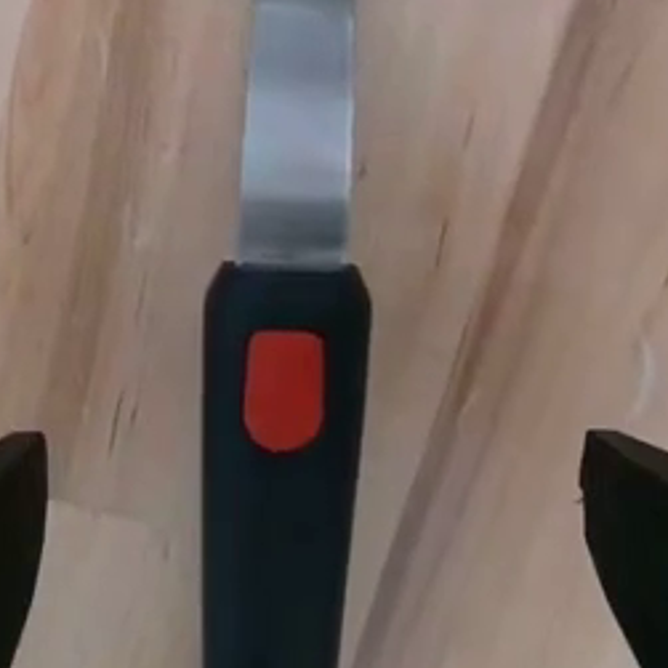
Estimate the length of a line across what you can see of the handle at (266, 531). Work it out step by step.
Physical size ≈ 2.4 cm
Edges: (204, 529), (351, 534)
Size in the image = sqrt((351 - 204)^2 + (534 - 529)^2) = 147 px
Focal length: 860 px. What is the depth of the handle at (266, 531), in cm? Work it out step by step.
Depth = focal length * physical size / size in the image = 860 * 2.4 / 147 = 14.0 cm
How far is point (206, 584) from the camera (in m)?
0.148
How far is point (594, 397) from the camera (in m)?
0.159
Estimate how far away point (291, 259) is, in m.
0.134
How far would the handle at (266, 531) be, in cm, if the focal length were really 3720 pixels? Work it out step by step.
Depth = focal length * physical size / size in the image = 3720 * 2.4 / 147 = 60.7 cm
